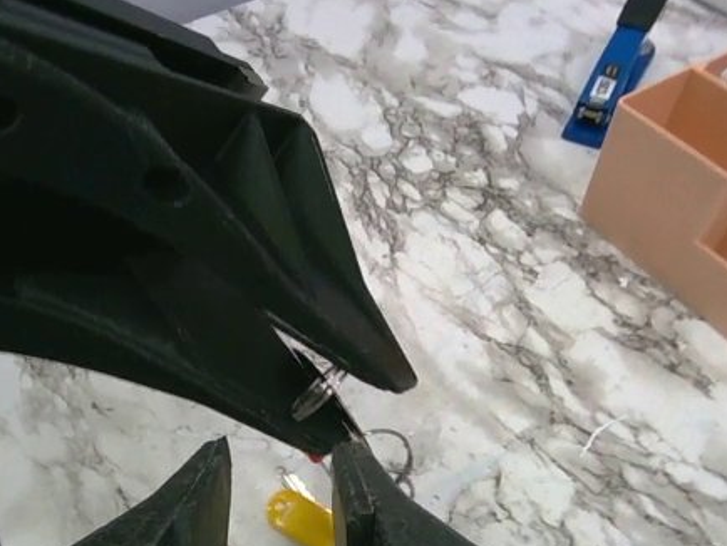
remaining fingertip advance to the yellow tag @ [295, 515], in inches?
3.0
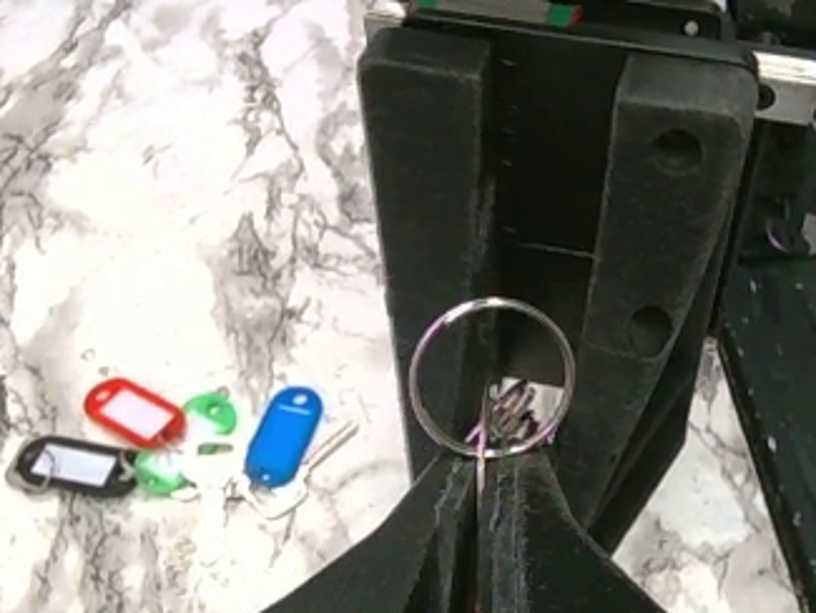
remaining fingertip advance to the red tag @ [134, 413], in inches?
6.0
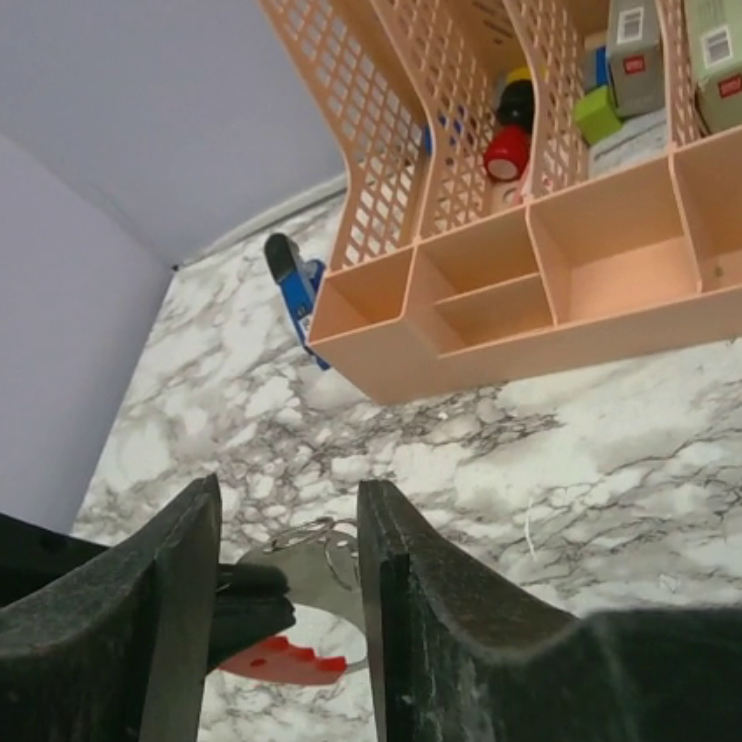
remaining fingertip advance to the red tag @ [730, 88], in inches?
12.8
